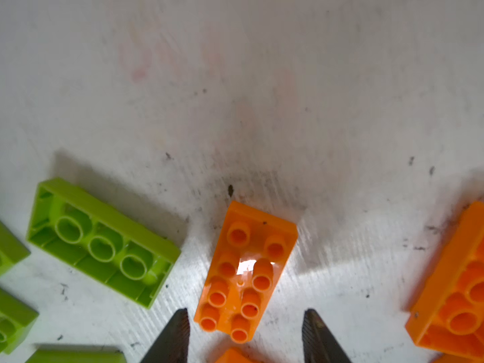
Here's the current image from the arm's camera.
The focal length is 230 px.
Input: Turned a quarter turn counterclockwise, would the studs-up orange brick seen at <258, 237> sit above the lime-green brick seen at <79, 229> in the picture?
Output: yes
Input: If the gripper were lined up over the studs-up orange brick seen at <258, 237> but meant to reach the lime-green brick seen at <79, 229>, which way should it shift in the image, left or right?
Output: left
